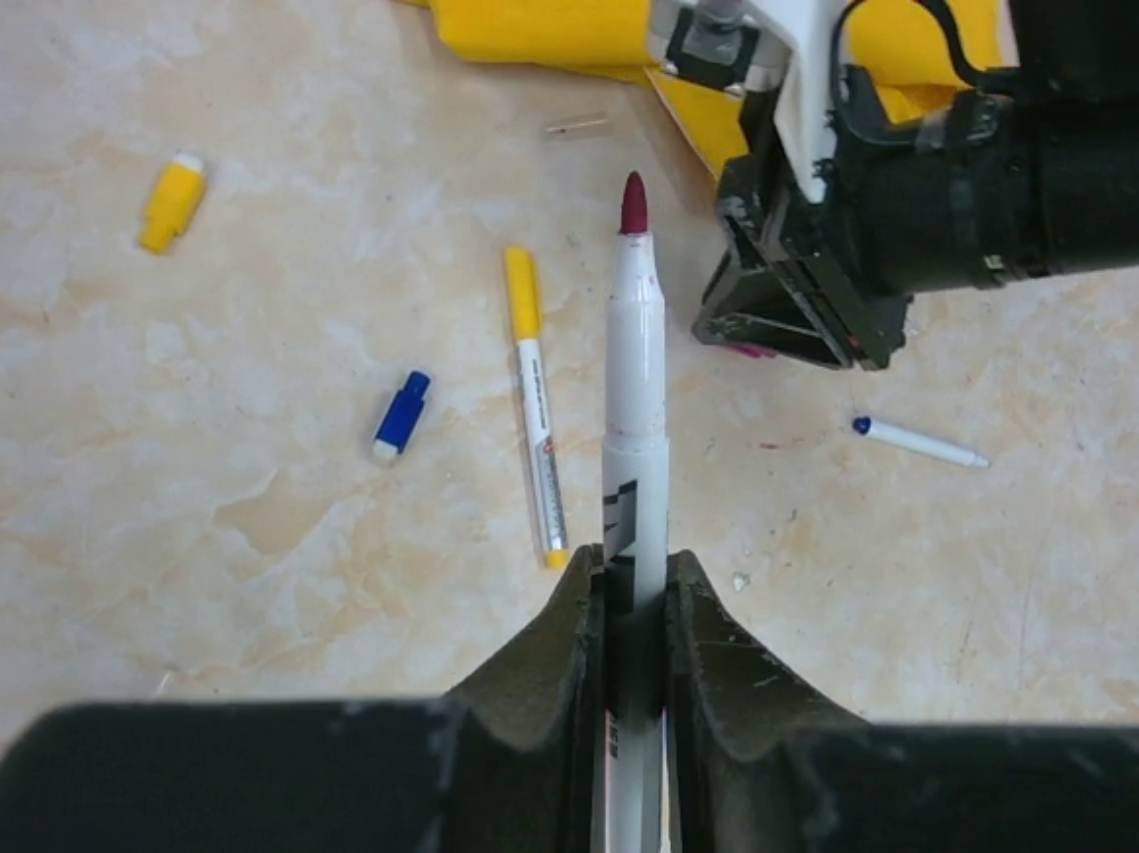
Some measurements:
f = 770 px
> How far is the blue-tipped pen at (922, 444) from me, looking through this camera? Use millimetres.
Roughly 397 mm from the viewpoint.
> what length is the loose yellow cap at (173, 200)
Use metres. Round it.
Probably 0.04 m.
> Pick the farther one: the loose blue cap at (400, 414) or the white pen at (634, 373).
My answer is the loose blue cap.
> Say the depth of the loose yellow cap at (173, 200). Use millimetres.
That's 293 mm.
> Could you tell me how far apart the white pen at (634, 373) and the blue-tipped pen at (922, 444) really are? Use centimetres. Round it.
Straight line: 33 cm.
